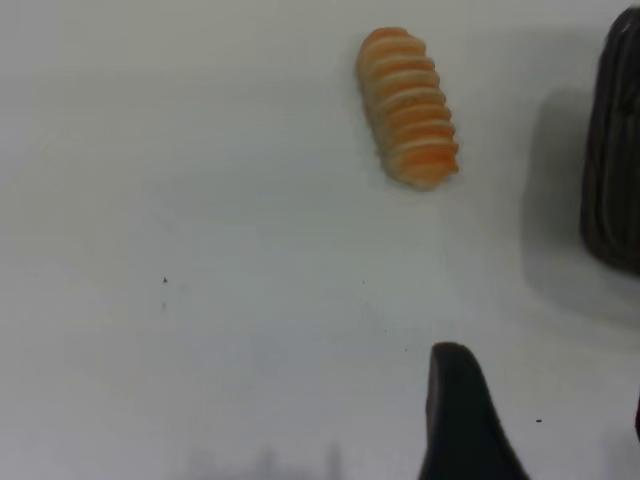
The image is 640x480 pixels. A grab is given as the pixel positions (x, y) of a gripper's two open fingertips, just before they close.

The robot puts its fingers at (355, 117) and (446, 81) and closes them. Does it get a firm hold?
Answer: Yes

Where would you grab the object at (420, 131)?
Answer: [[359, 120], [452, 102]]

